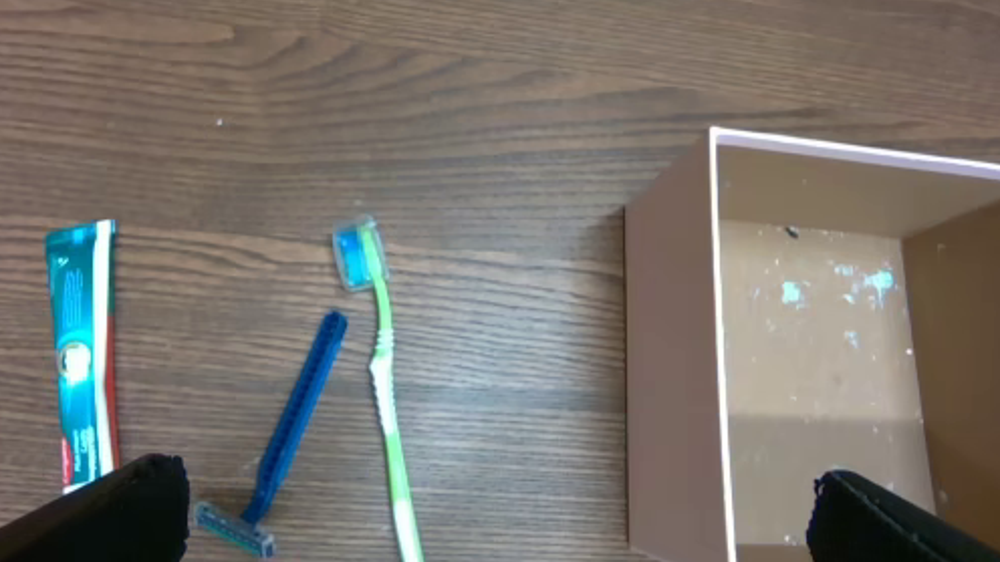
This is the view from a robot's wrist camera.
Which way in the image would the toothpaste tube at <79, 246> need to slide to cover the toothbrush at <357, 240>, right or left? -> Right.
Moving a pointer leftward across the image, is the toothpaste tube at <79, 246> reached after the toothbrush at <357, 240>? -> Yes.
